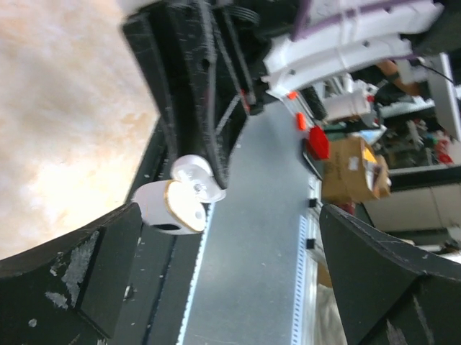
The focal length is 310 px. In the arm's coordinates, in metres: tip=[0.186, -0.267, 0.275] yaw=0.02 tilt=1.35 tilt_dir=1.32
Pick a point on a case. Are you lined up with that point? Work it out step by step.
Case: at (173, 205)
Going straight down, the gripper lands at: (149, 227)
Error right in the image ≈ 0.003 m
Error up in the image ≈ 0.012 m
Image right, in the arm's axes = (cos(yaw), sin(yaw)) = (cos(0.02), sin(0.02)) = (1.000, 0.020)
Image up, in the arm's axes = (-sin(yaw), cos(yaw)) = (-0.020, 1.000)
Move = error right * image right + error up * image up = 0.003 * (1.000, 0.020) + 0.012 * (-0.020, 1.000) = (0.003, 0.012) m
Goal = tip + move = (0.186, -0.267) + (0.003, 0.012) = (0.189, -0.255) m
Length of the move = sqrt(0.003^2 + 0.012^2) = 0.012 m
Lined up (within 0.02 m)? 0.012 < 0.02, so yes
